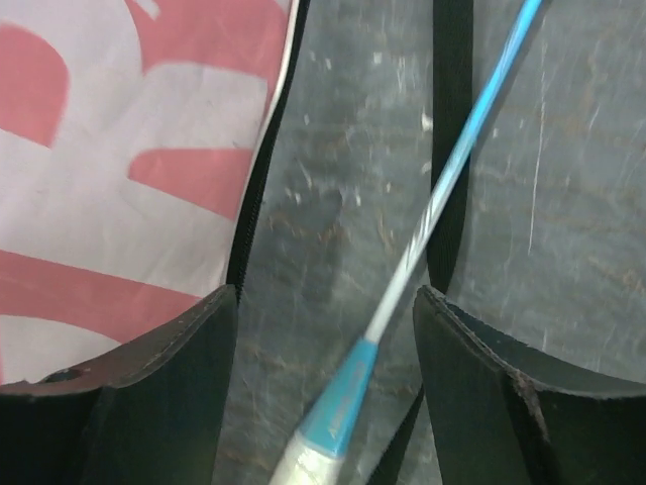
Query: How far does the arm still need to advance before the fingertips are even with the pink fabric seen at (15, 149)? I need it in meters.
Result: 0.105 meters
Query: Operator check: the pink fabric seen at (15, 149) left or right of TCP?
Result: Left
